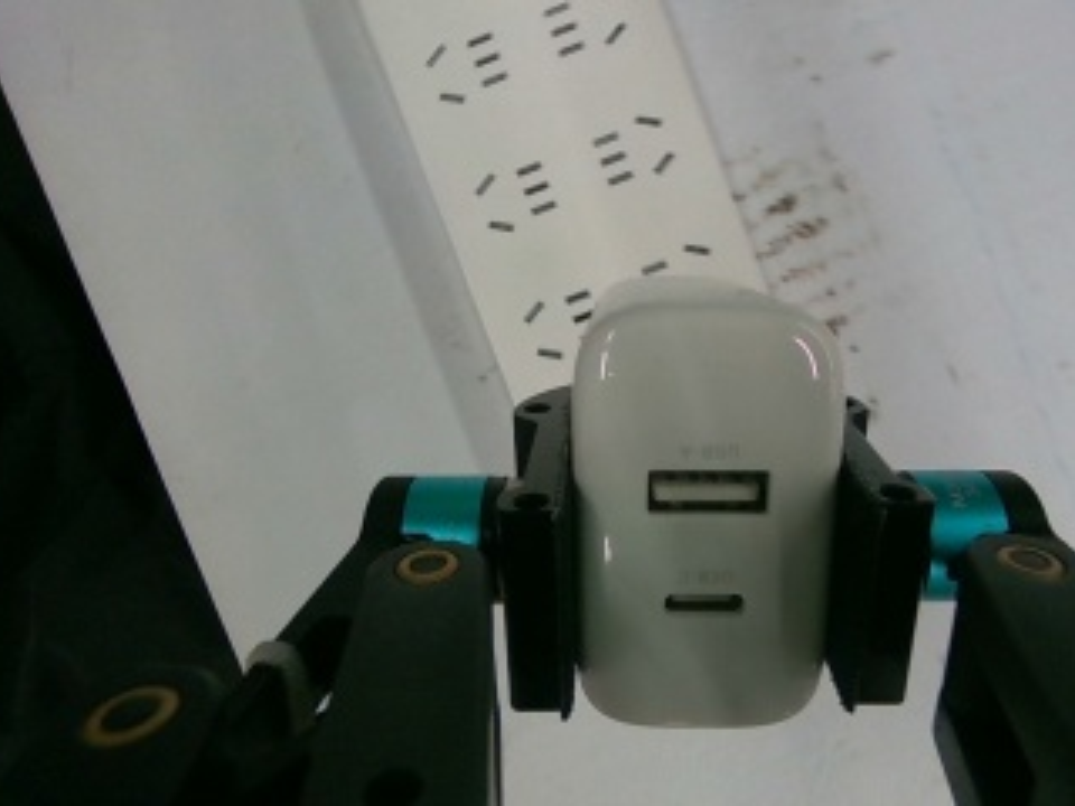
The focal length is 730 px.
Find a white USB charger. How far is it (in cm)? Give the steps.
Location: (707, 518)
Edge pixels: (579, 502), (831, 502)
Size in pixels = 831 − 579 = 252 px
Actual size ≈ 3.0 cm
Depth = focal length × actual size ÷ size in pixels = 730 × 3.0 ÷ 252 = 8.7 cm
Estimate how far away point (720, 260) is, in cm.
22.6
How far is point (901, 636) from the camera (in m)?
0.08
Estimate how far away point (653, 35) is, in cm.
22.1
